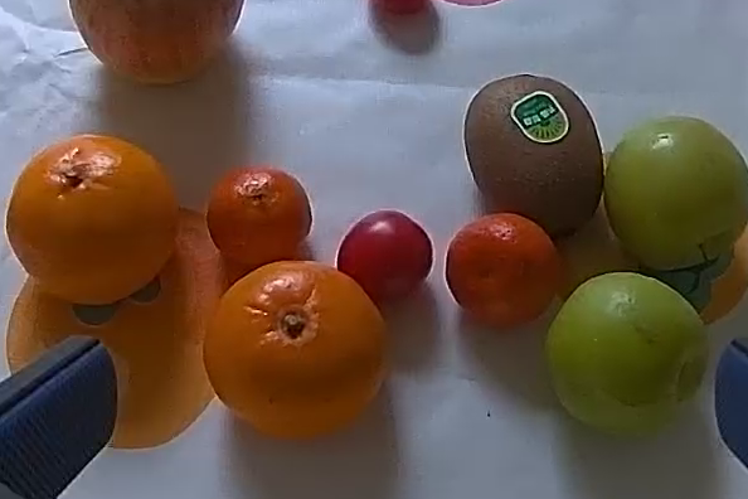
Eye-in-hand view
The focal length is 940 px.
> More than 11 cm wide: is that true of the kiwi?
No
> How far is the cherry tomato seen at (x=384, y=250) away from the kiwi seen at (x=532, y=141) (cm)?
About 6.5 cm
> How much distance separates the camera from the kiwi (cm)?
About 33.1 cm
